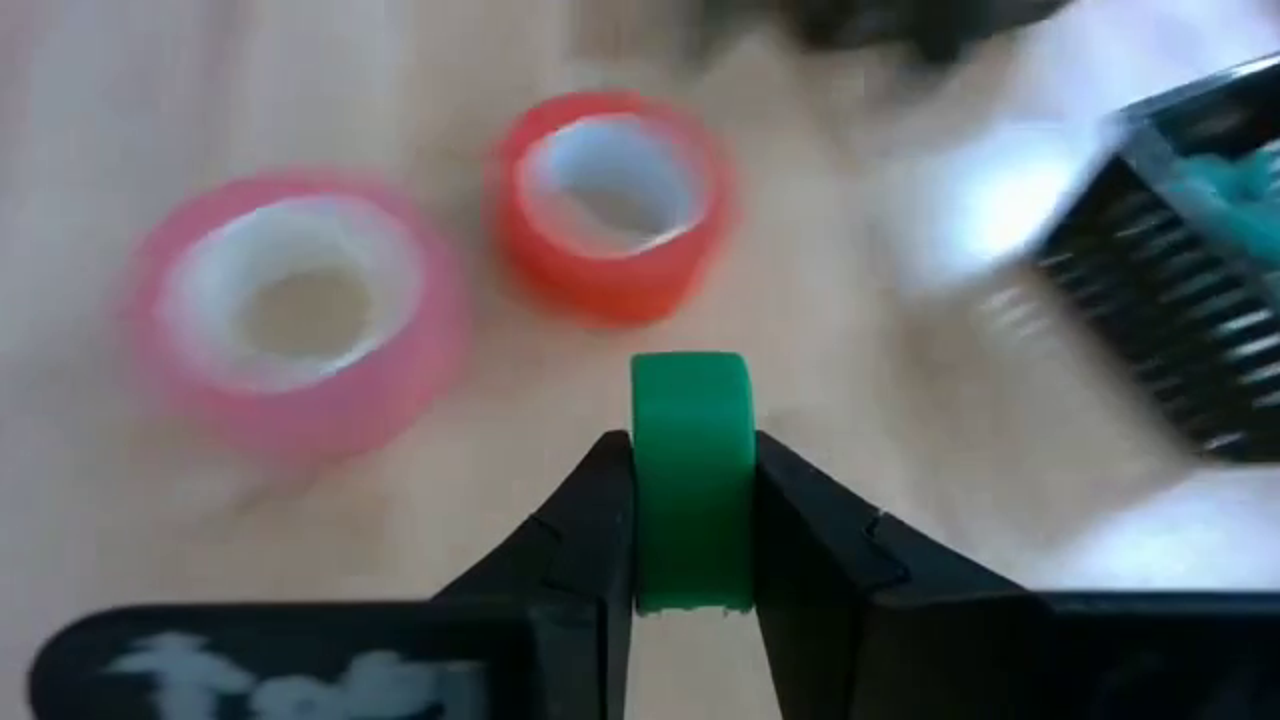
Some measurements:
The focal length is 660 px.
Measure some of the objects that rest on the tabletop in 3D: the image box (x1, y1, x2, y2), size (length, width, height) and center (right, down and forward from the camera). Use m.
- pink tape roll: [128, 172, 466, 462], [0.062, 0.060, 0.025], [-0.072, -0.009, 0.144] m
- red tape roll: [498, 92, 736, 324], [0.060, 0.058, 0.025], [-0.009, -0.039, 0.175] m

